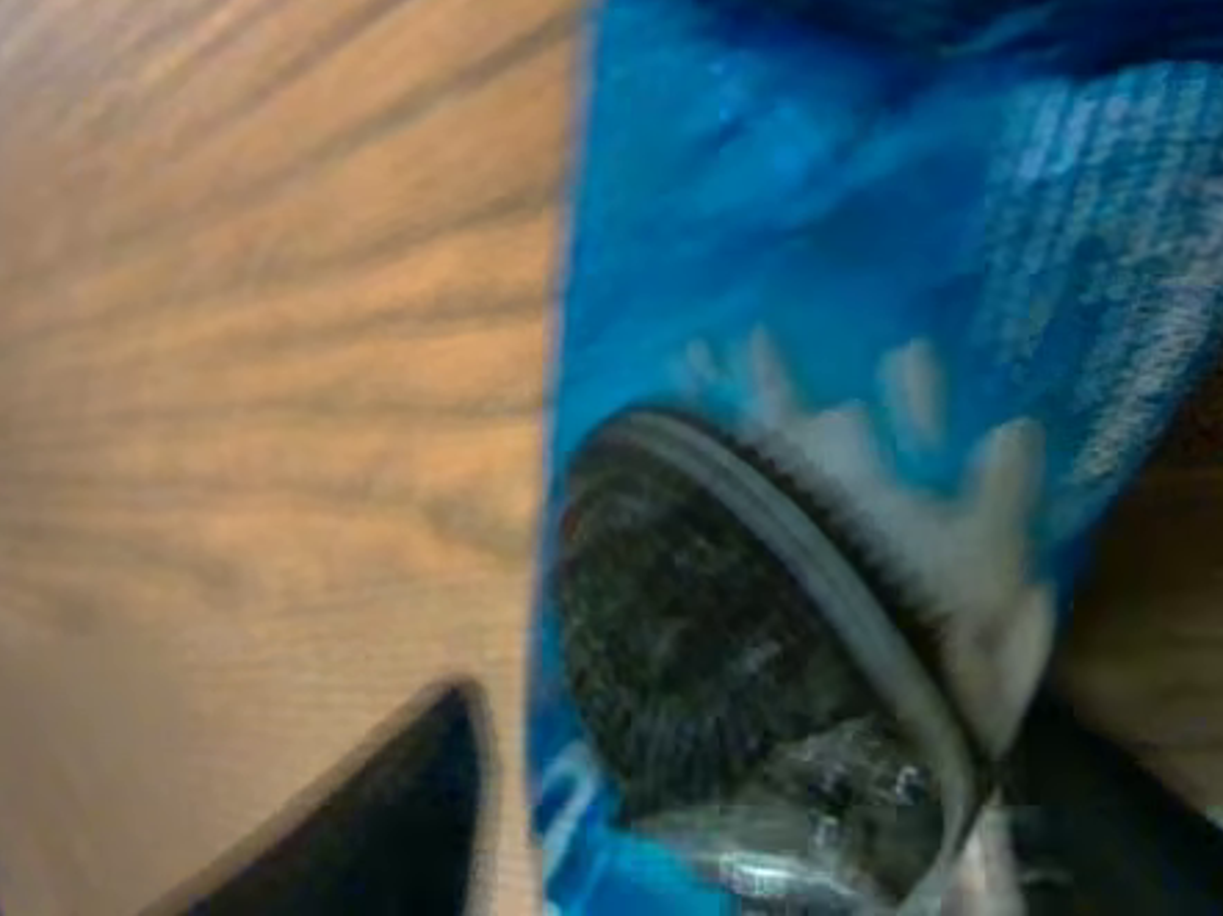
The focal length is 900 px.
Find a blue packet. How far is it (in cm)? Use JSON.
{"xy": [969, 153], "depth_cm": 5.4}
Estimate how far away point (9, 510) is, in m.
0.230
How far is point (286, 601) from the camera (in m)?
0.169
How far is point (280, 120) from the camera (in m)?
0.128
